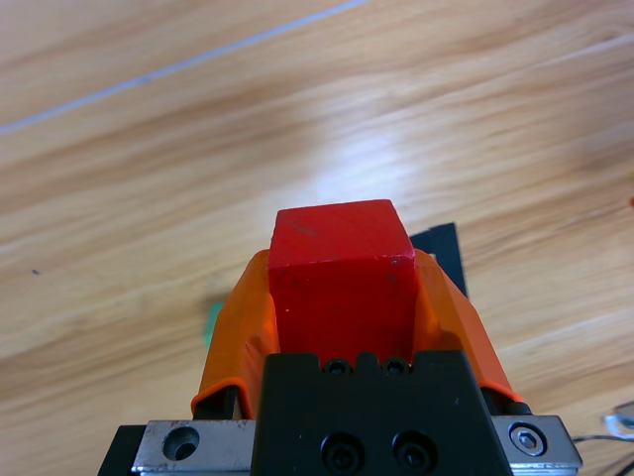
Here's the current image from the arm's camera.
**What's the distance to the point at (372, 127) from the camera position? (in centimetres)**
About 25.1 centimetres from the camera.

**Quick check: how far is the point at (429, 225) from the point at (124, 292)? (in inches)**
It's about 8.9 inches.

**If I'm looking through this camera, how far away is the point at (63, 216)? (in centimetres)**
Maybe 25.5 centimetres.

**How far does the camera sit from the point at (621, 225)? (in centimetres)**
29.5 centimetres or so.

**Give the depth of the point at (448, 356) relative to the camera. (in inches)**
It's 3.1 inches away.

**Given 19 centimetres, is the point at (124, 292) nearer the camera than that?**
No.

